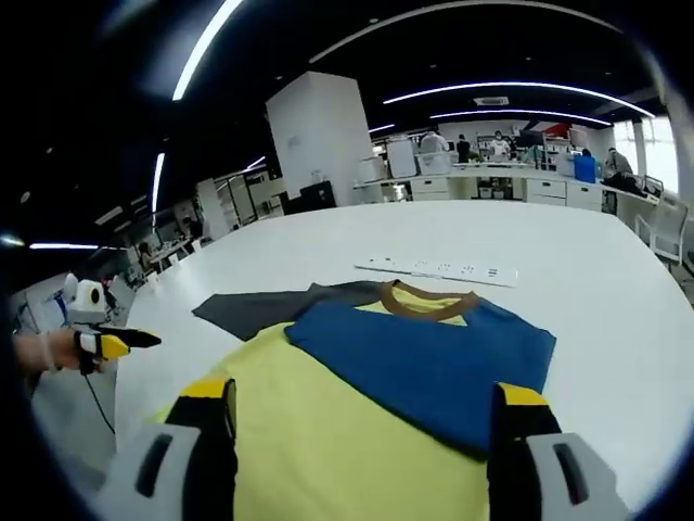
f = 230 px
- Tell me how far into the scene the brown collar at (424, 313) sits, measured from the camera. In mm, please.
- Approximately 267 millimeters.
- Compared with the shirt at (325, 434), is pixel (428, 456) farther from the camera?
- No.
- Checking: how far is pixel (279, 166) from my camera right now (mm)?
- Approximately 2961 millimeters.
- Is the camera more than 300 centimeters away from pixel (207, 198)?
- Yes.
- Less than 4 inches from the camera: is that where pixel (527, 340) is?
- No.
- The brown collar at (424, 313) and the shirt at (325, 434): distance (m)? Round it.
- Approximately 0.18 meters.
